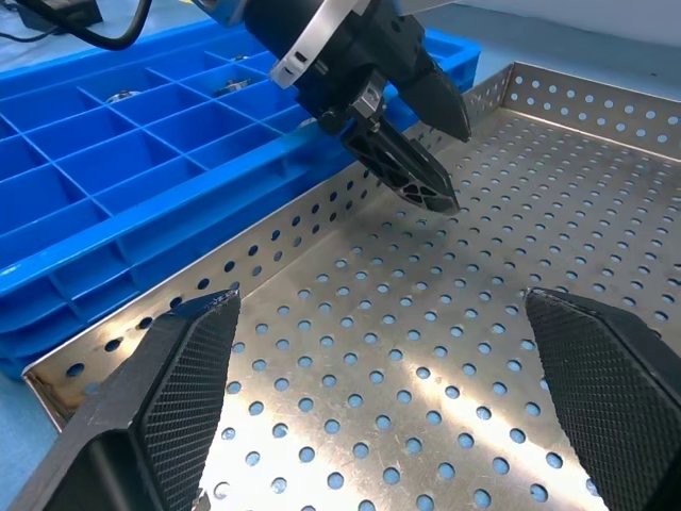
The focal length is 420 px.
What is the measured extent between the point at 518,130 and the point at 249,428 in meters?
0.34

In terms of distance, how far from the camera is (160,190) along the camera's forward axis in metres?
0.25

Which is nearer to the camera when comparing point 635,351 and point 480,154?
point 635,351

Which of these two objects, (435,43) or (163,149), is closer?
(163,149)

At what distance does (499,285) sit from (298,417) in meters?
0.14

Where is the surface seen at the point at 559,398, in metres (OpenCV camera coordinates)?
(0.047, 0.030, 0.087)

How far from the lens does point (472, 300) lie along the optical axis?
0.775 ft

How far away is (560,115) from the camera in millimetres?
377

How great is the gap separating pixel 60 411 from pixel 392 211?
0.21 m

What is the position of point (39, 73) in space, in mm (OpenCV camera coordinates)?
(-222, -137, 312)

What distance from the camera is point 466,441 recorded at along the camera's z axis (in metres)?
0.18

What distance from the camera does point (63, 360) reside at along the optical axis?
16.0 cm

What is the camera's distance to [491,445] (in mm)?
178

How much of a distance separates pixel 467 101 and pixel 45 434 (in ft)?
1.18

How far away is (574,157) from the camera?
344mm

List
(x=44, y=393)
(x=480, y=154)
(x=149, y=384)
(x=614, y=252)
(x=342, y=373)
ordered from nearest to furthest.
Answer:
1. (x=149, y=384)
2. (x=44, y=393)
3. (x=342, y=373)
4. (x=614, y=252)
5. (x=480, y=154)

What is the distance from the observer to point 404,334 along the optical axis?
220 mm

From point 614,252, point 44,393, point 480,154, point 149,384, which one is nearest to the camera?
point 149,384

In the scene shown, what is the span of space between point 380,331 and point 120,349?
0.12 m

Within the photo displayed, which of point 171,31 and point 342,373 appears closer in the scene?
point 342,373

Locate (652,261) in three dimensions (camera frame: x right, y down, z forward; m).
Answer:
(0.199, 0.004, 0.258)

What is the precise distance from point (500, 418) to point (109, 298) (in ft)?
0.60

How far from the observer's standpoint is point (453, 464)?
0.17 meters
